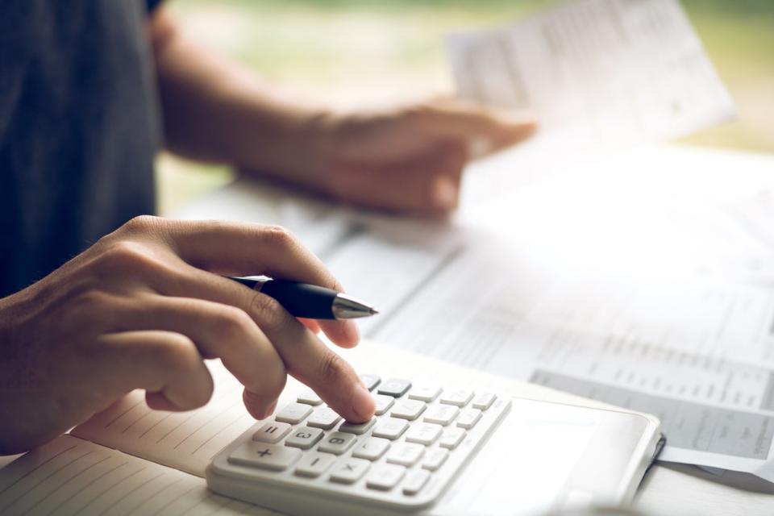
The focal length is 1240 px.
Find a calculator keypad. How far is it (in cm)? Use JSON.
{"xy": [369, 447], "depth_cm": 40.1}
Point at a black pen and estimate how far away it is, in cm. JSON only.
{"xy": [309, 298], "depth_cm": 42.6}
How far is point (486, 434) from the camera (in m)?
0.405
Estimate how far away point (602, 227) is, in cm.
63.8
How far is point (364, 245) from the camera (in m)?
0.633
